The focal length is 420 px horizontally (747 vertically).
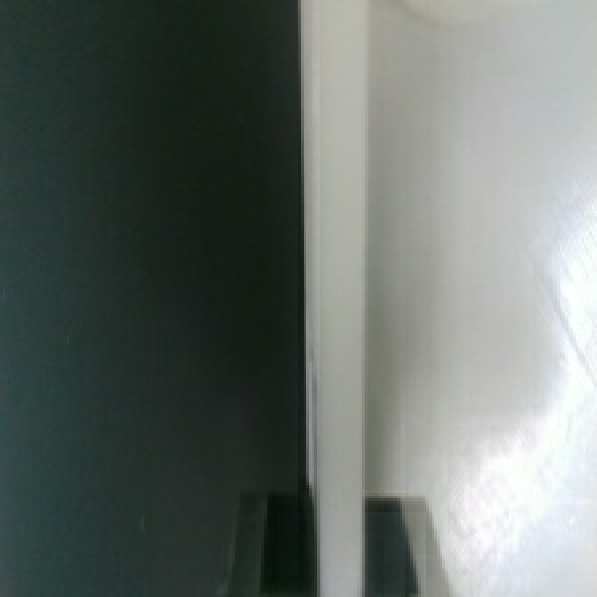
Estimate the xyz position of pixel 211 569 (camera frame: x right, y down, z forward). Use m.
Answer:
(-0.023, 0.040, 0.108)

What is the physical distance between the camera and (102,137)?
0.299ft

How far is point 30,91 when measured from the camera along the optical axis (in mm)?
88

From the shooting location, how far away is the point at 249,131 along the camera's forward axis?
94 mm

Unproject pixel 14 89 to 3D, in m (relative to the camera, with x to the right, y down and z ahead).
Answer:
(-0.060, -0.024, 0.088)

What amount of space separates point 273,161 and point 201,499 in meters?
0.050

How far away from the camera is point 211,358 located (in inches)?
3.95

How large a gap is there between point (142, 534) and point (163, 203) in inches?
1.84

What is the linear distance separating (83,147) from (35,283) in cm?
2.1

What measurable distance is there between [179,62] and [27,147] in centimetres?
3.4

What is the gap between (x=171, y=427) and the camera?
0.101 m

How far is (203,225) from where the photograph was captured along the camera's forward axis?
0.315ft

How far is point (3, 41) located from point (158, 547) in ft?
0.238

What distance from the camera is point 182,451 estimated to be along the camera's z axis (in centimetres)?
10.3

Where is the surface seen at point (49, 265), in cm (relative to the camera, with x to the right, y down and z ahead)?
(-5.6, -0.4, 9.4)

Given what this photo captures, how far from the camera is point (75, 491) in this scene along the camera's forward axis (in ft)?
0.334

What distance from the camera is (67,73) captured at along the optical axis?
89mm

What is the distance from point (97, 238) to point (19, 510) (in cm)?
4.3
